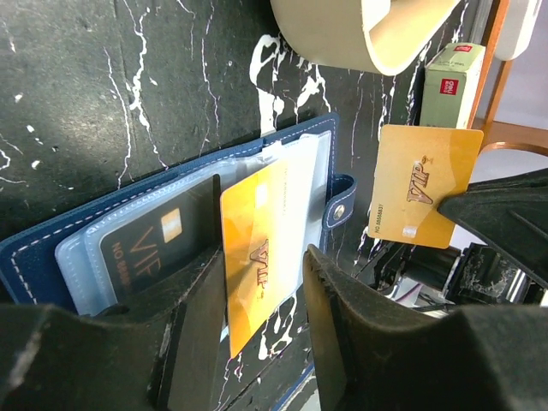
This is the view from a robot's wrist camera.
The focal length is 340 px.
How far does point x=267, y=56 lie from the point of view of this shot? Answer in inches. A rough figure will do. The camera is 5 inches from point x=267, y=56.
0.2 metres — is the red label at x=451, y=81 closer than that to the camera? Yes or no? No.
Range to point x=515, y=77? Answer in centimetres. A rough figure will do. The camera is 52 centimetres from point x=515, y=77.
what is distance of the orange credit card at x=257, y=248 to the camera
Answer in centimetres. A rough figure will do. I'd say 15 centimetres.
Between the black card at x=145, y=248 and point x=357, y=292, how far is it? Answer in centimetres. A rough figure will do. approx 7 centimetres
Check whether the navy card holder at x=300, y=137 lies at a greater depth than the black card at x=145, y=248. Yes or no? Yes.
